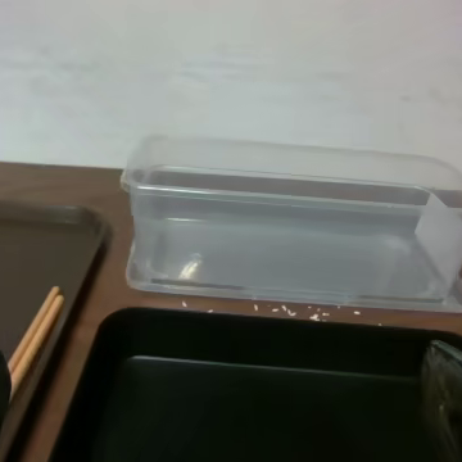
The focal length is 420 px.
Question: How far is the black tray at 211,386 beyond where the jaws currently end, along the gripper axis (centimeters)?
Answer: 14.9 centimeters

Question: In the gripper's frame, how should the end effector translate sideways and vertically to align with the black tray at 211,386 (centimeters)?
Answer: 0.3 centimeters to the right, 15.1 centimeters down

